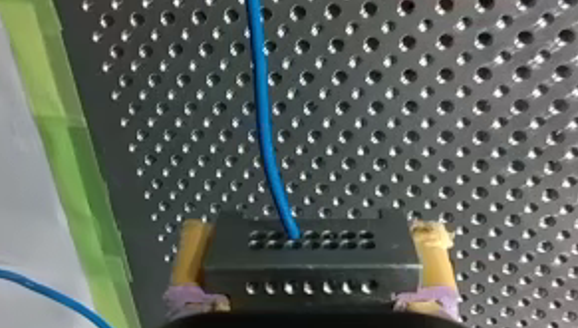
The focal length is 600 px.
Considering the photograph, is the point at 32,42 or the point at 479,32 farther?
the point at 32,42

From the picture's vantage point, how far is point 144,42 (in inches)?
14.48

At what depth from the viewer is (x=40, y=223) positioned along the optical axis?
0.485 metres

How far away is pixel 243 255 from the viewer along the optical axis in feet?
0.362

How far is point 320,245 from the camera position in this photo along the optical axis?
0.112 meters

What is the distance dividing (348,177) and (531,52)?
0.133 meters

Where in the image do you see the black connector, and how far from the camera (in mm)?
(306, 265), 107 mm

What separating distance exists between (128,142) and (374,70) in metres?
0.178

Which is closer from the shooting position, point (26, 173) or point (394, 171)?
point (394, 171)

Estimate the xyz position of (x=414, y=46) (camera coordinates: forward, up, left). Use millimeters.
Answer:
(328, 65, -69)

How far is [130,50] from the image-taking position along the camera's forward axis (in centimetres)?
37.3

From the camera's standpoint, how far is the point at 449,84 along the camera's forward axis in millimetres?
334

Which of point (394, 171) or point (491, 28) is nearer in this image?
point (491, 28)

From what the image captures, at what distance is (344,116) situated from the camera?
0.361m

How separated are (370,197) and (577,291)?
5.93 inches

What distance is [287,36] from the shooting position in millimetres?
342

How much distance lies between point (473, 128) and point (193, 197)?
0.649ft

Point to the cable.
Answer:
(259, 50)

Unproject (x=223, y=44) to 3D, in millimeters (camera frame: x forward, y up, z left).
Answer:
(355, 71, 39)
